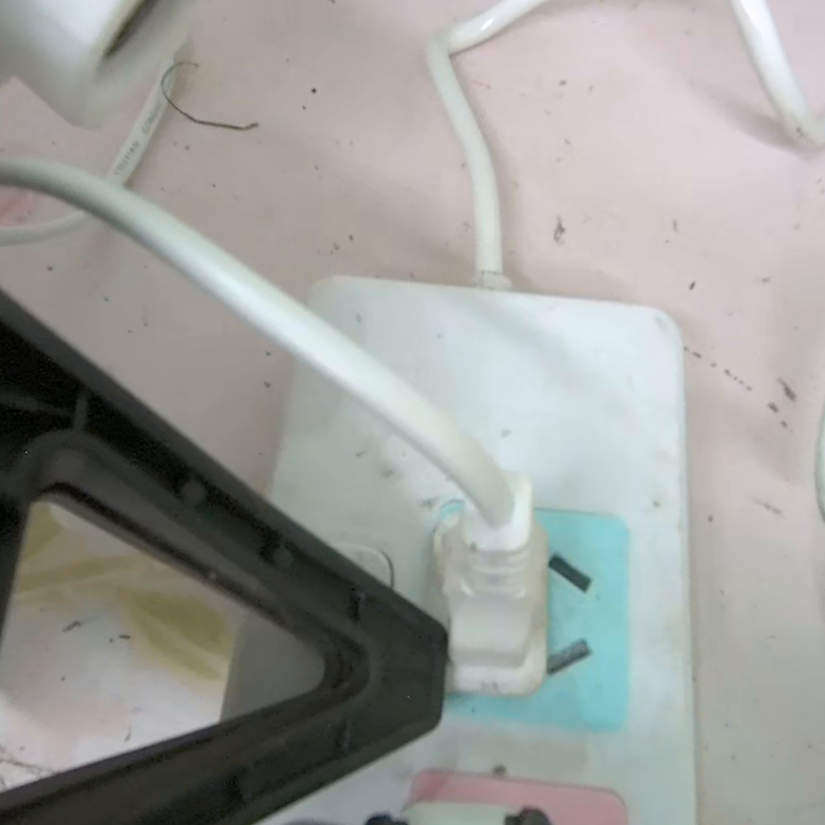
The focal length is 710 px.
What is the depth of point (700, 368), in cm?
16.8
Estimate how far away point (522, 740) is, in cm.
13.1
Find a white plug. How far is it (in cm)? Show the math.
Pixel: (495, 668)
Edge pixels: (441, 592), (546, 580)
Apparent span = √((546 - 441)² + (592 - 580)²) = 106 px
Real span ≈ 1.8 cm
Depth = focal length · real span / apparent span = 710 · 1.8 / 106 = 12.1 cm
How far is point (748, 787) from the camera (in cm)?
13.8
